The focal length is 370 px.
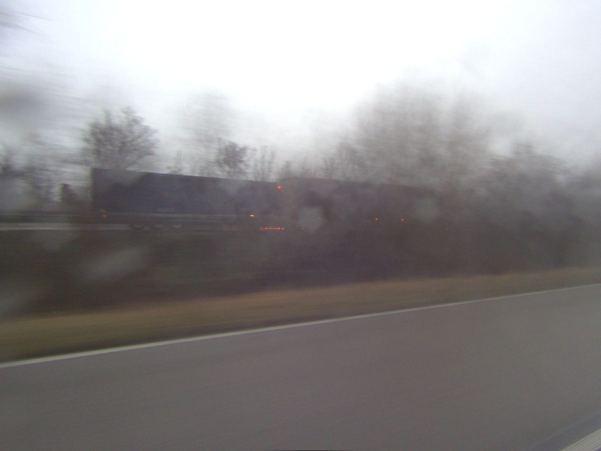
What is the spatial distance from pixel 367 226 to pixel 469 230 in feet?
16.9

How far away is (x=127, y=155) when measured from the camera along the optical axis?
13317 millimetres

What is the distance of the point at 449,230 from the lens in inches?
573

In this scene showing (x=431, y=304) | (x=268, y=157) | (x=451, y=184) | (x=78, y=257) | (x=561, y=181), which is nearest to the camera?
(x=431, y=304)

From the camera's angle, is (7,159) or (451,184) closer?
(7,159)

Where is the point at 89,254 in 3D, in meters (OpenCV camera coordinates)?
(-4.93, 0.65, 8.84)

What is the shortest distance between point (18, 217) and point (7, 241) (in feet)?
2.47

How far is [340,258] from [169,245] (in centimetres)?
598

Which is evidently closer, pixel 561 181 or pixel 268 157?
pixel 268 157

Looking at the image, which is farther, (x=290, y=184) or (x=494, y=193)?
(x=494, y=193)

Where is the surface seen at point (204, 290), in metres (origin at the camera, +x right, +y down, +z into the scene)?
(-2.63, 1.70, 10.21)

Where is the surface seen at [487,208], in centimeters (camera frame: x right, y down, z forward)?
(781, -68, 1517)

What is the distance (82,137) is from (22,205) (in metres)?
2.53

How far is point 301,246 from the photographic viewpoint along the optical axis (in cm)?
1198

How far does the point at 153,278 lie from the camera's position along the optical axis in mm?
9618

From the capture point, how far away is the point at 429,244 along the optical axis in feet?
43.9

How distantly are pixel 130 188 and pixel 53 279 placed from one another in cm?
560

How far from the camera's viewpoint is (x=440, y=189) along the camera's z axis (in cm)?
1447

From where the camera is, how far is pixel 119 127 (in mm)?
13184

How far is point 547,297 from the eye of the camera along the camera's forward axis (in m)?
7.88

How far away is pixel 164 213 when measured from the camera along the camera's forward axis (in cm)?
2732

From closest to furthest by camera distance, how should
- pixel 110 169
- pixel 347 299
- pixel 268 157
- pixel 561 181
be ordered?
pixel 347 299
pixel 110 169
pixel 268 157
pixel 561 181

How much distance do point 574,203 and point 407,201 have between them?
34.2ft
